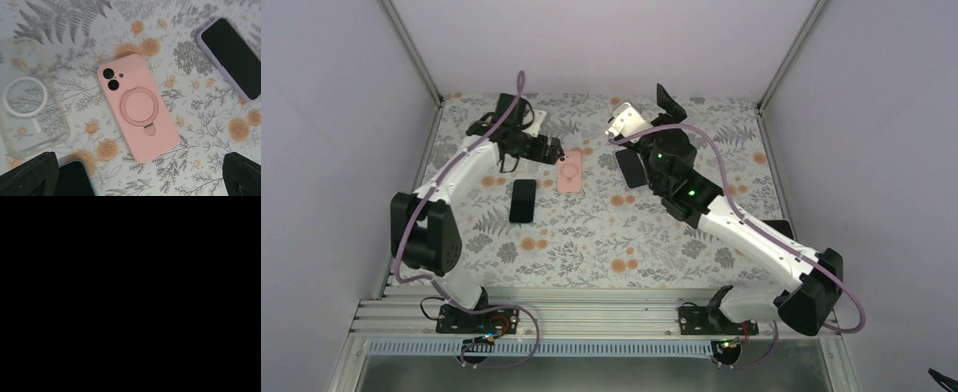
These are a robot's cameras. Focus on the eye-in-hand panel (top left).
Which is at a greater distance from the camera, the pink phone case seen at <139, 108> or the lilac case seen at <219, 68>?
The lilac case.
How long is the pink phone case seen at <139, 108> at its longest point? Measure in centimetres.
14.9 cm.
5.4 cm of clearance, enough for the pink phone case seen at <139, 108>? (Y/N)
N.
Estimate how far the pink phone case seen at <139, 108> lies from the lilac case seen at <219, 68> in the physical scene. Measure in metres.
0.161 m.
